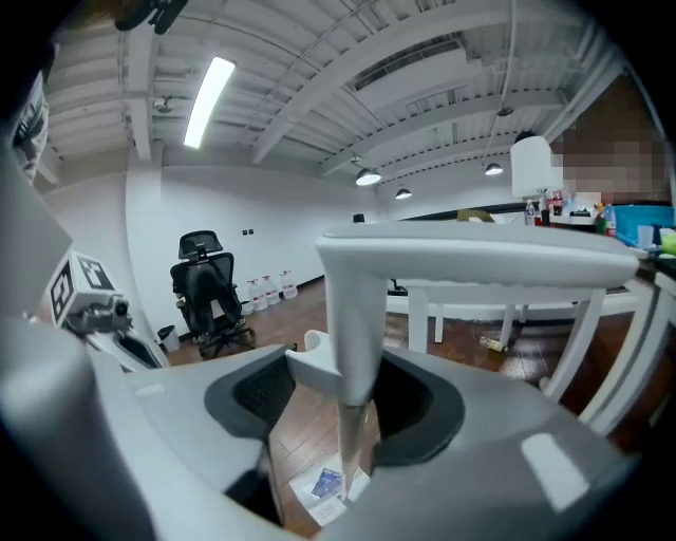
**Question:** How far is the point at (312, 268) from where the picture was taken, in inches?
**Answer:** 150.2 in

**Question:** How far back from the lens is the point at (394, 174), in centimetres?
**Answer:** 485.5 cm

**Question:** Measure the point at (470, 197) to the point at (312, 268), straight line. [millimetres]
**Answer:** 5341 mm

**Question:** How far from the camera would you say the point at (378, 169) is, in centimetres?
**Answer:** 466.9 cm

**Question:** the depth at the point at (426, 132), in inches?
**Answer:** 106.0 in

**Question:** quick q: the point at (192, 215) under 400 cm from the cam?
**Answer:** Yes

